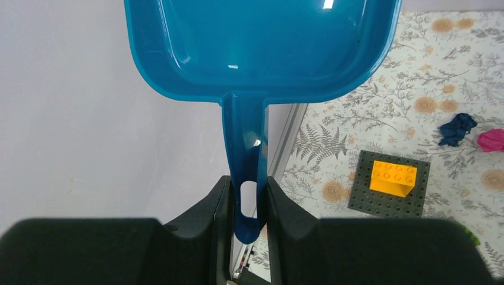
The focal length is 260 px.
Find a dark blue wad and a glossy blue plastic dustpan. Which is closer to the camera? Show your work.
Dark blue wad: pixel (458, 127), depth ≈ 48.6 cm
Glossy blue plastic dustpan: pixel (261, 47), depth ≈ 12.3 cm
Compare the depths: 12.3 < 48.6
Closer: glossy blue plastic dustpan
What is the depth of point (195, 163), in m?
0.409
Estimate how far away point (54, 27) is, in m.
0.208
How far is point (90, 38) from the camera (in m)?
0.232
